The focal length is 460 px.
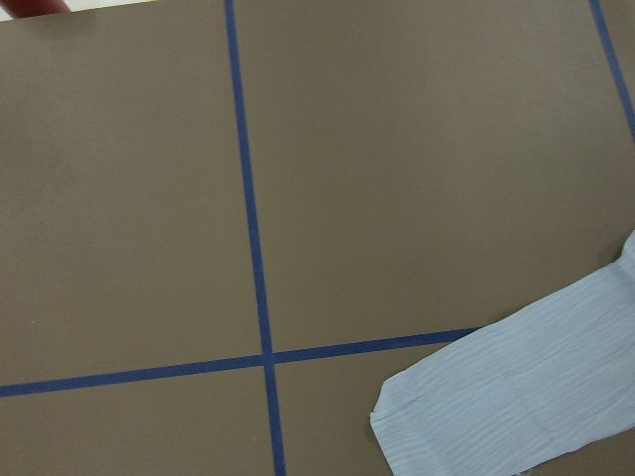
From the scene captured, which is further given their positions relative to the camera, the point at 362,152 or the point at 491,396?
the point at 362,152

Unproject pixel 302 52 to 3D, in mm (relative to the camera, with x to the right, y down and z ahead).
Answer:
(-17, -196, 480)

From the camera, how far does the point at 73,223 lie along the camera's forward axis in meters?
0.448

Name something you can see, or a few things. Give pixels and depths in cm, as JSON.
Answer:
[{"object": "cuffs", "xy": [505, 408], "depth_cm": 40.8}]

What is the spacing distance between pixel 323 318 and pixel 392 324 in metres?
0.063

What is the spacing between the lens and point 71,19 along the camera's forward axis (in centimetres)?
49.1

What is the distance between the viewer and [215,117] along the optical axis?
0.467 m

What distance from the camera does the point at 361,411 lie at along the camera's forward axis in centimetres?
41.1

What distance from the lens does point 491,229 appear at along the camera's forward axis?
44.1cm

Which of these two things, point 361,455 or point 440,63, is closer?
point 361,455

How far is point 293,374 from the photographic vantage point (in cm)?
41.8

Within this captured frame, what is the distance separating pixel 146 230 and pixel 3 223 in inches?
5.57

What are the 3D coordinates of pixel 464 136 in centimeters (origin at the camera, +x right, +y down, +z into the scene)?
(14.6, -10.4, 46.0)

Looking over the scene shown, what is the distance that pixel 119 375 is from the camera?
0.419 meters

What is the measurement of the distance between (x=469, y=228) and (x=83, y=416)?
0.395 m

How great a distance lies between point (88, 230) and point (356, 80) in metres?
0.304

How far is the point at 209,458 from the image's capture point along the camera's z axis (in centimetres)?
40.5

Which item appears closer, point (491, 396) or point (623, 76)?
point (491, 396)
